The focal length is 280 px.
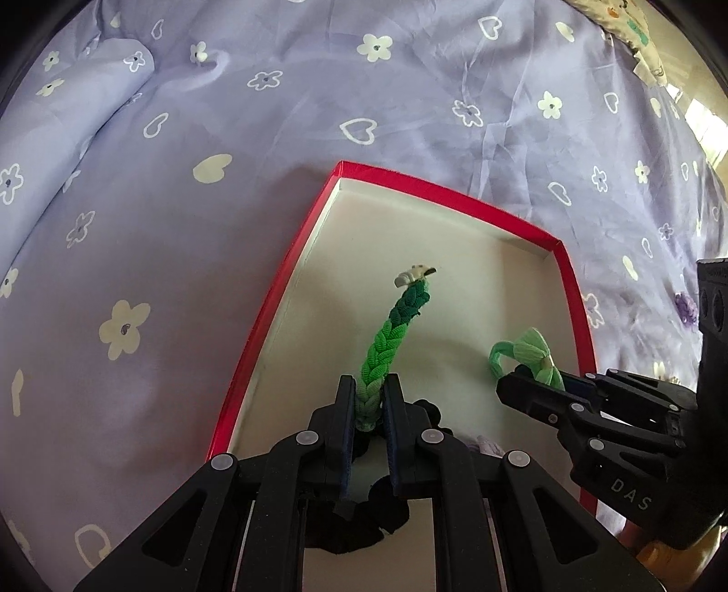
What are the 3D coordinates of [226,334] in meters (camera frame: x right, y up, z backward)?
(-0.077, -0.012, -0.140)

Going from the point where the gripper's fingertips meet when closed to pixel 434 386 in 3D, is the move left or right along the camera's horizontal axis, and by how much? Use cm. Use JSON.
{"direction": "right", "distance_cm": 3.8}

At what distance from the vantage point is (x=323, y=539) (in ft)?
0.304

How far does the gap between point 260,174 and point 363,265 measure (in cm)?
12.0

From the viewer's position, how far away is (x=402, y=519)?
10.0cm

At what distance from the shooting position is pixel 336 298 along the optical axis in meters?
0.168

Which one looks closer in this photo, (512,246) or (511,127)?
(512,246)

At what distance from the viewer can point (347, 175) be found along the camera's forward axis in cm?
20.7

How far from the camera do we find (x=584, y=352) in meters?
0.159

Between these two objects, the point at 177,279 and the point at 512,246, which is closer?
the point at 177,279

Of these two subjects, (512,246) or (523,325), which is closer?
(523,325)

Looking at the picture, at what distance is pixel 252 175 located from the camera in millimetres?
197

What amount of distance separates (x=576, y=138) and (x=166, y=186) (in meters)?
0.506

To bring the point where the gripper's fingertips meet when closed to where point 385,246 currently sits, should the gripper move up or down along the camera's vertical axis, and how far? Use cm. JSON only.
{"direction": "up", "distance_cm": 8.2}

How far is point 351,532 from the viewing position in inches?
3.83

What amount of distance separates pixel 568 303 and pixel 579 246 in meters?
0.106

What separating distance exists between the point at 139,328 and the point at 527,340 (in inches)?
8.88

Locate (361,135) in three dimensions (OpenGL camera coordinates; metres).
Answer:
(-0.006, 0.171, -0.233)

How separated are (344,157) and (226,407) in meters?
0.218

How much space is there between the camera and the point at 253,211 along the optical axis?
183 mm

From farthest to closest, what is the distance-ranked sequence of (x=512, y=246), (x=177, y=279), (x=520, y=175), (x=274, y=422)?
(x=520, y=175) → (x=512, y=246) → (x=177, y=279) → (x=274, y=422)

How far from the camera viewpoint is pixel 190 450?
0.107 m

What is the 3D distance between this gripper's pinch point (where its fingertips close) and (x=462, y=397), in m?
0.060

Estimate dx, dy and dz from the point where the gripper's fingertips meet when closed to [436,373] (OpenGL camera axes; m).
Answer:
(0.039, 0.000, -0.026)

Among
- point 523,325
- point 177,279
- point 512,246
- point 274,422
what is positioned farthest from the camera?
point 512,246

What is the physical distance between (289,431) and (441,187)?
0.200 metres

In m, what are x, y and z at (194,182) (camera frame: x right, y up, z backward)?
(-0.146, 0.108, -0.184)
